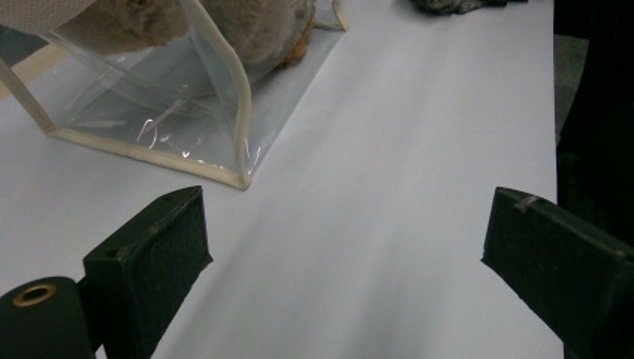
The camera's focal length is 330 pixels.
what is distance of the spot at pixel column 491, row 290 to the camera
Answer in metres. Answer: 0.195 m
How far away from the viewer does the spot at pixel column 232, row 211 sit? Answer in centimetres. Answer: 23.8 cm
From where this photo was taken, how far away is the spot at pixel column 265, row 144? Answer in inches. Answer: 10.9 in
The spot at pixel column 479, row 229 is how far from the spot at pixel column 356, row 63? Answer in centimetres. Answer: 20.9 cm
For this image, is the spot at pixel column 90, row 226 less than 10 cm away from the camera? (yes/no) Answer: no
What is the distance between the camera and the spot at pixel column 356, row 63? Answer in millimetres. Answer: 341 mm
